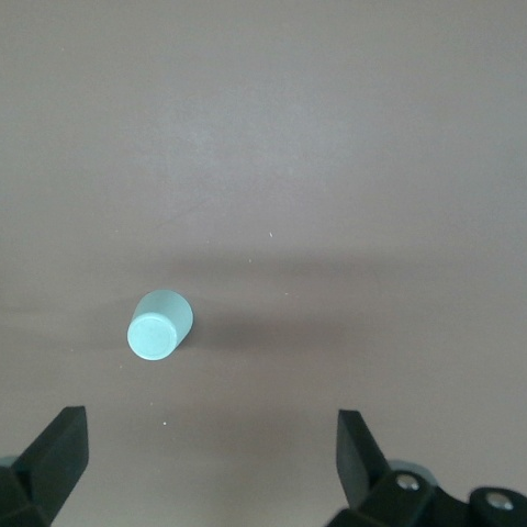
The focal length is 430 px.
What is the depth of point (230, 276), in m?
0.553
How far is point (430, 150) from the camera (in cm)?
52.2
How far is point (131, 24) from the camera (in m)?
0.505
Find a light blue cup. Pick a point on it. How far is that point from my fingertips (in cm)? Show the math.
Where the fingertips would meet: pixel (216, 419), depth ≈ 16.4 cm
Light blue cup: pixel (161, 321), depth ≈ 47.6 cm
Forward = object depth - fingertip depth = 47.6 - 16.4 = 31.2 cm
Right of the fingertips ≈ -8.1 cm
Down from the fingertips ≈ 0.3 cm
Distance = sqrt(forward^2 + right^2 + down^2) = sqrt(31.2^2 + (-8.1)^2 + 0.3^2) = 32.2 cm
